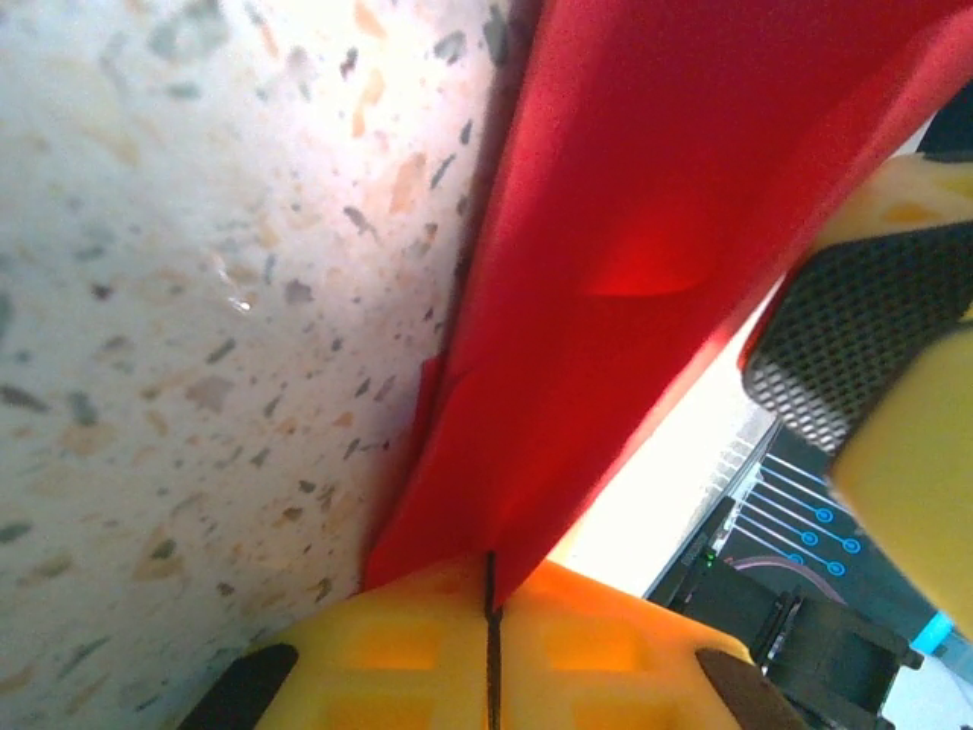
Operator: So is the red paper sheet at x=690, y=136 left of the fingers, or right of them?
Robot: Right for the red paper sheet at x=690, y=136.
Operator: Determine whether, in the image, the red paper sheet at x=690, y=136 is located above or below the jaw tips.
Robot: In the image, the red paper sheet at x=690, y=136 is above the jaw tips.
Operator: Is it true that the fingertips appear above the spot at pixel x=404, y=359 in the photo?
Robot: No.
